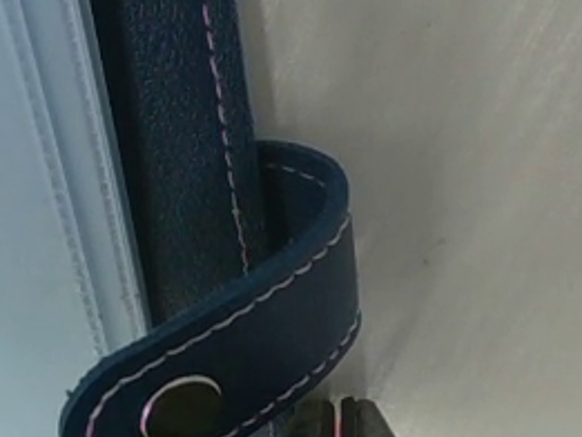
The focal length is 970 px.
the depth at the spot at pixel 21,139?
The distance between the lens and the spot at pixel 21,139 is 0.104 metres.
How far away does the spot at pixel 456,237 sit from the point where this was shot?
The image puts the spot at pixel 456,237 at a depth of 0.134 metres.
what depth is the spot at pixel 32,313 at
From where the picture was taken, the spot at pixel 32,313 is about 0.116 metres away.
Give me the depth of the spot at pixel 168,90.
The spot at pixel 168,90 is at a depth of 0.108 metres.
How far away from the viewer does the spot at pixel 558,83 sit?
Seen from the camera, the spot at pixel 558,83 lies at a depth of 0.123 metres.
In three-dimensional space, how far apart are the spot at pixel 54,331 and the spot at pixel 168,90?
Taking depth into account, the spot at pixel 54,331 and the spot at pixel 168,90 are 0.033 metres apart.
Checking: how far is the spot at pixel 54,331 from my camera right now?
Measured from the camera, the spot at pixel 54,331 is 0.118 metres away.
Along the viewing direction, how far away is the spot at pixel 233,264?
Judging by eye, the spot at pixel 233,264 is 0.120 metres from the camera.
